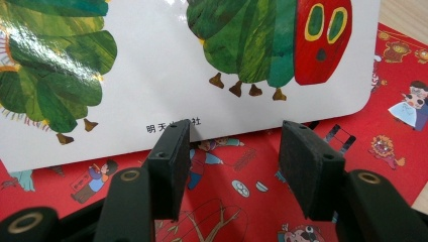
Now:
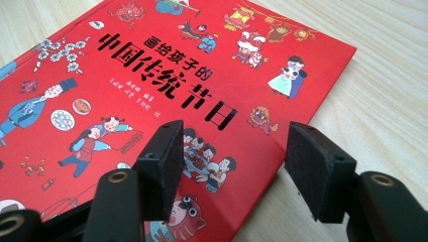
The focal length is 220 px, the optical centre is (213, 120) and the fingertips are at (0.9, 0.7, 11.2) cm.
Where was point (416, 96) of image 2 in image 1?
out of view
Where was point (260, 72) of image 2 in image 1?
[378, 96]
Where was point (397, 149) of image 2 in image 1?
out of view
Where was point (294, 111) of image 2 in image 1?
[422, 145]
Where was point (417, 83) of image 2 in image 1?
out of view
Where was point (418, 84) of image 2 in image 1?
out of view
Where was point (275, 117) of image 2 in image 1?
[400, 150]
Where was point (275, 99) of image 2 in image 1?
[398, 129]
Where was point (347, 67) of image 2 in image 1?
out of view
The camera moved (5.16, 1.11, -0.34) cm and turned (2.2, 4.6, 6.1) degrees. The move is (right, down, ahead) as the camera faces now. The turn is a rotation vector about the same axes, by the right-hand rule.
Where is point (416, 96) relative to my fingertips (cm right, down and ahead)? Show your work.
In image 1: out of view, so can't triangulate
Depth ≈ 13.3 cm
Right of the camera = (x − centre x) × depth / focal length = (416 − 213) × 13.3 / 220 = 12.3 cm
Down from the camera = (y − centre y) × depth / focal length = (96 − 120) × 13.3 / 220 = -1.5 cm
From the fingertips = (right, down, depth) − fingertips = (12.3, -1.5, 13.3) − (0.9, 0.7, 11.2) = (11.4, -2.2, 2.1) cm
Is that point where the fingertips would close? no
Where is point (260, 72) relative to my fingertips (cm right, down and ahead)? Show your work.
In image 1: (378, 96)
Lens distortion: small
Without the rotation = (378, 96) rotated by (-2.2, -4.6, -6.1) degrees = (348, 90)
Disparity in x = 348 − 260 = 88 px
Pixels from centre = 348 − 213 = 135 px
Depth = (focal length × move right − pixels from centre × move ahead) / disparity = (220 × 5.16 − 135 × (-0.34)) / 88 = (1135.2 − (-45.9)) / 88 = 1181.1 / 88 = 13.4 cm
Right of the camera = (x − centre x) × depth / focal length = (260 − 213) × 13.4 / 220 = 2.9 cm
Down from the camera = (y − centre y) × depth / focal length = (72 − 120) × 13.4 / 220 = -2.9 cm
From the fingertips = (right, down, depth) − fingertips = (2.9, -2.9, 13.4) − (0.9, 0.7, 11.2) = (2.0, -3.6, 2.2) cm
Is that point where the fingertips would close? no
